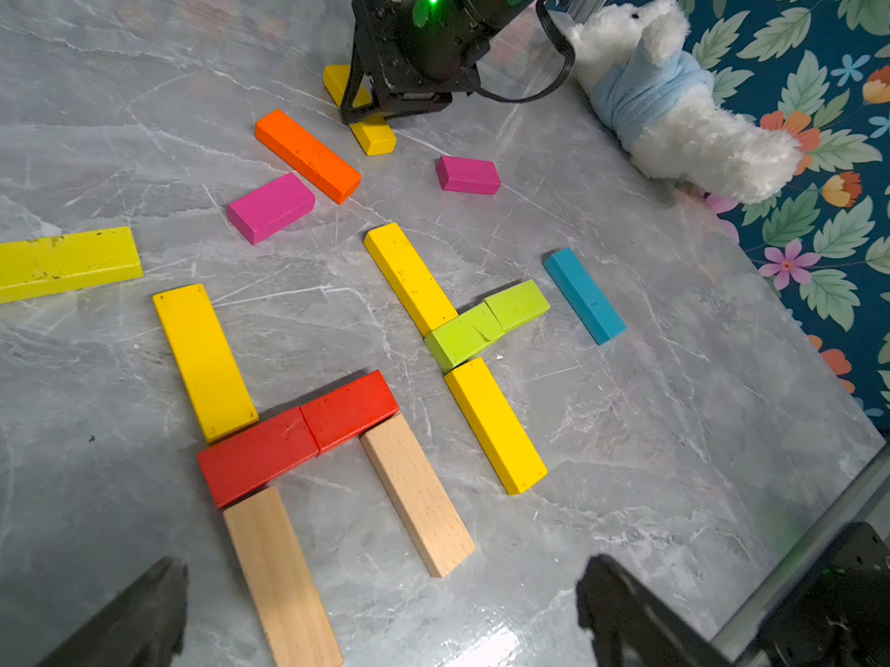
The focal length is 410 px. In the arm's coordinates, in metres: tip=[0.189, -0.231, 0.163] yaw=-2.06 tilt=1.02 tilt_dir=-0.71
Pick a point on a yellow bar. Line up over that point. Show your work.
Yellow bar: pixel (204, 362)
Going straight down, the gripper lands at: (303, 585)
Gap right in the image ~ -0.069 m
Gap up in the image ~ 0.107 m
Image right, in the arm's axes = (cos(yaw), sin(yaw)) = (cos(-2.06), sin(-2.06)) = (-0.470, -0.883)
Image up, in the arm's axes = (-sin(yaw), cos(yaw)) = (0.883, -0.470)
Move = gap right * image right + gap up * image up = -0.069 * (-0.470, -0.883) + 0.107 * (0.883, -0.470) = (0.127, 0.011) m
New position = tip + move = (0.189, -0.231) + (0.127, 0.011) = (0.316, -0.220) m
Length of the move = sqrt(0.127**2 + 0.011**2) = 0.127 m
Lined up to begin with (within 0.02 m)? 0.127 >= 0.02, so no
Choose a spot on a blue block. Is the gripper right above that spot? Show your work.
Blue block: pixel (583, 295)
Going straight down, the gripper lands at: (303, 585)
Gap right in the image ~ 0.232 m
Gap up in the image ~ 0.218 m
Image right, in the arm's axes = (cos(yaw), sin(yaw)) = (cos(-2.06), sin(-2.06)) = (-0.470, -0.883)
Image up, in the arm's axes = (-sin(yaw), cos(yaw)) = (0.883, -0.470)
Move = gap right * image right + gap up * image up = 0.232 * (-0.470, -0.883) + 0.218 * (0.883, -0.470) = (0.083, -0.307) m
New position = tip + move = (0.189, -0.231) + (0.083, -0.307) = (0.272, -0.538) m
Length of the move = sqrt(0.083**2 + (-0.307)**2) = 0.318 m
Lined up (within 0.02 m)? 0.318 >= 0.02, so no
